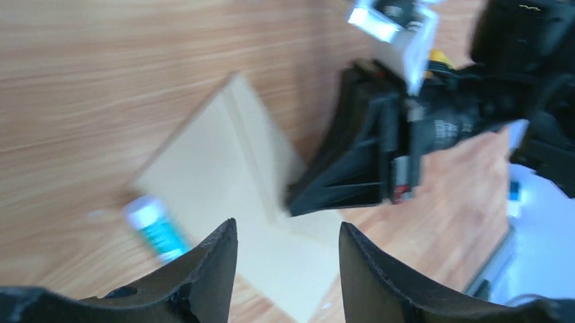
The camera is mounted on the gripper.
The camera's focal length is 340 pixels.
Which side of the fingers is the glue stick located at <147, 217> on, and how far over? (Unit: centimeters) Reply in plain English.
For the glue stick located at <147, 217>: 8.4 centimeters to the left.
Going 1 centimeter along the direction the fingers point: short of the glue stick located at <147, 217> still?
Yes.
